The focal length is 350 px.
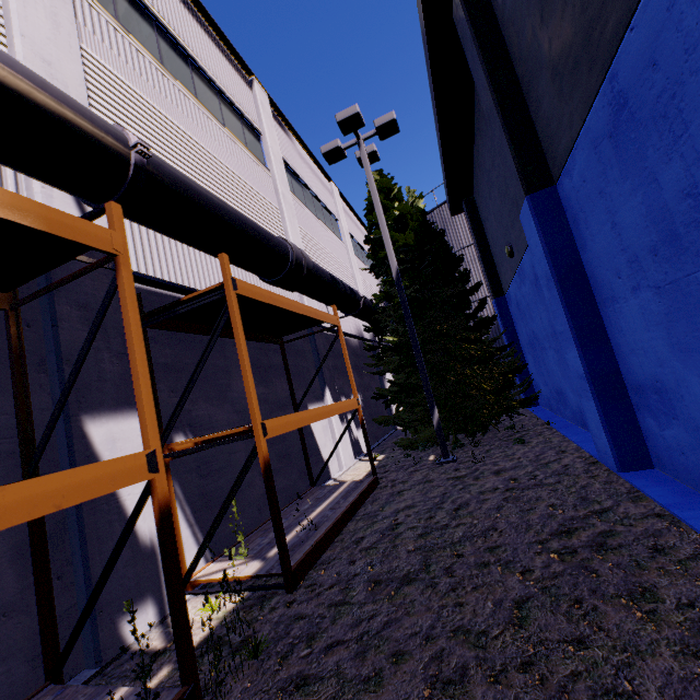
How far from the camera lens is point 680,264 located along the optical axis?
11.8 ft

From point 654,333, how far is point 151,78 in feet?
35.4

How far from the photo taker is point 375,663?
305 centimetres

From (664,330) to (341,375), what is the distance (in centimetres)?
1077

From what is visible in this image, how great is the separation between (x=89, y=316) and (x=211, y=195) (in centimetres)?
277

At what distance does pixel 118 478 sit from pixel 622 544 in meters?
5.16

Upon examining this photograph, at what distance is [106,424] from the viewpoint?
4.66 metres

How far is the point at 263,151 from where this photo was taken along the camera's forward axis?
1303 cm

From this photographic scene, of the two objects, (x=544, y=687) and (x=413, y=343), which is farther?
(x=413, y=343)

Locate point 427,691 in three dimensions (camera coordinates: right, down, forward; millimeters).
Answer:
(583, 2586, 2648)

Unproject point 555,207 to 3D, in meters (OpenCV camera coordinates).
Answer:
(3.66, -2.54, 6.24)

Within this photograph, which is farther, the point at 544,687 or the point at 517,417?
the point at 517,417

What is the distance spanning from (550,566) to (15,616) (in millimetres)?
5564

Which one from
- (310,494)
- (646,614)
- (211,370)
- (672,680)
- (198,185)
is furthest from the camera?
(310,494)

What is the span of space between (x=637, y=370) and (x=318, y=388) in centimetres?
846

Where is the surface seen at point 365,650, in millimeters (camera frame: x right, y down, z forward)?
(147, 2774, 3234)

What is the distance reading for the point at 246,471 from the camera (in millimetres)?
4965

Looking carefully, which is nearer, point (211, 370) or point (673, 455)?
point (673, 455)

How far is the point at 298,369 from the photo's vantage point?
10695 millimetres

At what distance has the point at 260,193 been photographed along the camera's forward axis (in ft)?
38.2

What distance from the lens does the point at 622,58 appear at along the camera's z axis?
11.7ft

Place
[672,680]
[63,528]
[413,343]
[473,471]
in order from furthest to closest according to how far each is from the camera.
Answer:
[413,343] → [473,471] → [63,528] → [672,680]

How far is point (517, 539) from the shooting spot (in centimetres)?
453
